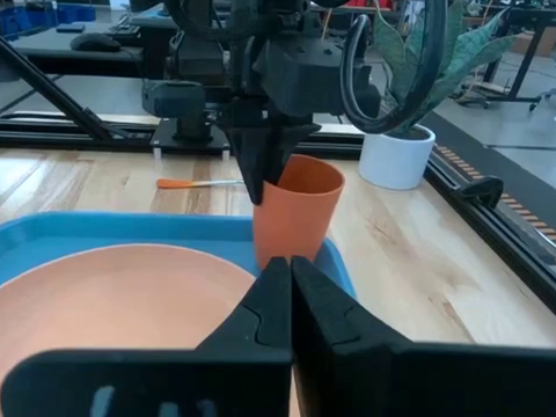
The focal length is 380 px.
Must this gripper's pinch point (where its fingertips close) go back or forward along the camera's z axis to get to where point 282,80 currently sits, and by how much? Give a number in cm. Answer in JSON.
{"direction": "forward", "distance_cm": 12.6}

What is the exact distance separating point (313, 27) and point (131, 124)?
0.461 metres

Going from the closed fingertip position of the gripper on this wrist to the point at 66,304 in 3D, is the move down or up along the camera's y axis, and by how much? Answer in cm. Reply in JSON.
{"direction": "down", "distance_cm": 6.0}

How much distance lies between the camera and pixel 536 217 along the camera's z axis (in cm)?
236.2

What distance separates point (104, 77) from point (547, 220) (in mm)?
2486

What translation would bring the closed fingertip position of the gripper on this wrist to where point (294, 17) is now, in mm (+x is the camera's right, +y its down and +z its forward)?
(10, -150, 150)

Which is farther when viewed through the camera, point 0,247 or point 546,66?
point 546,66

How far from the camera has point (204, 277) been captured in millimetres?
330

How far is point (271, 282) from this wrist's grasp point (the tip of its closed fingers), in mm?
23

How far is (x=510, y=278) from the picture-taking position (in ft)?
1.354

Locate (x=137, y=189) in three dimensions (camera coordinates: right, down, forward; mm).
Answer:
(-188, -26, 489)

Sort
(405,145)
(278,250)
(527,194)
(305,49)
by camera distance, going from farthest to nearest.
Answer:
(527,194) > (405,145) > (278,250) > (305,49)

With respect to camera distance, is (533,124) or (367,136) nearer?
(367,136)

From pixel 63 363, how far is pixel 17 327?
0.310 m

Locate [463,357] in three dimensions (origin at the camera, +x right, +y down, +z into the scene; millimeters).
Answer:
(18, 14, 37)

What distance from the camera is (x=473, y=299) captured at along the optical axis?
37.9 cm

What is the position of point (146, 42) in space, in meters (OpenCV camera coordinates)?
(-0.308, -0.389, 0.856)

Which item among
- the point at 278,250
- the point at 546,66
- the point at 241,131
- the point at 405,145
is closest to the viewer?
the point at 241,131

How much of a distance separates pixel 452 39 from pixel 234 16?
331 mm

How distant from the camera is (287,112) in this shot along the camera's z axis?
234 mm

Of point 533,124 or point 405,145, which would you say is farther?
point 533,124

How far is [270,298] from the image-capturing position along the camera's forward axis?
78 mm

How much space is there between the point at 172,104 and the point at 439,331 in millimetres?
290

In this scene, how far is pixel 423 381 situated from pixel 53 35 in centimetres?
128.1

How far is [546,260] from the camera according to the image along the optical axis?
425 millimetres

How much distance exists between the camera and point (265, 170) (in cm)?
31.5

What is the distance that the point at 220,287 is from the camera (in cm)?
32.4
